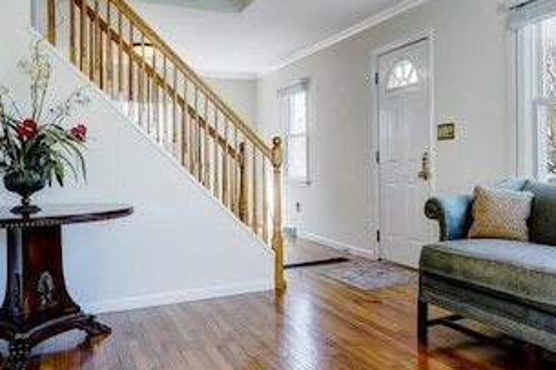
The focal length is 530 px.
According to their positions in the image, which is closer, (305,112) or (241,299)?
(241,299)

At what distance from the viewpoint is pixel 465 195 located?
119 inches

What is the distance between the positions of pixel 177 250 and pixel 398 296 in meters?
1.63

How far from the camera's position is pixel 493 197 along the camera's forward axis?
2.89 metres

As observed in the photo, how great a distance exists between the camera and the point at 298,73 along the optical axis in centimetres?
700

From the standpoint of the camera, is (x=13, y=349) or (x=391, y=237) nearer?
(x=13, y=349)

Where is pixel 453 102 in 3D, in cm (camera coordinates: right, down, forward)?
(140, -65, 402)

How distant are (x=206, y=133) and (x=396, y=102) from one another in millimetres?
1750

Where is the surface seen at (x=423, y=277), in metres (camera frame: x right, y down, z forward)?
(0.81, 0.51, 2.88)

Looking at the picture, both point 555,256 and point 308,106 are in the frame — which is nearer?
point 555,256

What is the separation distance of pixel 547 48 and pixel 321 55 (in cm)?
340

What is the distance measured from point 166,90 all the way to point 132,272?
4.32ft

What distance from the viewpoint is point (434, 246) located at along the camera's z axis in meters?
2.76

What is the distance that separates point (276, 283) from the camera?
4.29 meters

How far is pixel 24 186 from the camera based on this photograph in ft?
10.3

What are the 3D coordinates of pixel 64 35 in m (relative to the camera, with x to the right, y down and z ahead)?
(-1.52, -1.12, 4.21)

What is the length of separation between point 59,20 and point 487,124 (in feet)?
10.6

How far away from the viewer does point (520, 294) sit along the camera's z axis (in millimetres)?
2165

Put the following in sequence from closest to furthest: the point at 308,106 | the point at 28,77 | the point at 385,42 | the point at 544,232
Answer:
the point at 544,232
the point at 28,77
the point at 385,42
the point at 308,106

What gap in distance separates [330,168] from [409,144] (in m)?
1.68

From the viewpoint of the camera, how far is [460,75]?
391 cm

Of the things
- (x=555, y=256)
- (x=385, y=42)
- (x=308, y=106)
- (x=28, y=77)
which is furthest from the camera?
(x=308, y=106)

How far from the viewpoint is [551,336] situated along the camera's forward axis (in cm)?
205
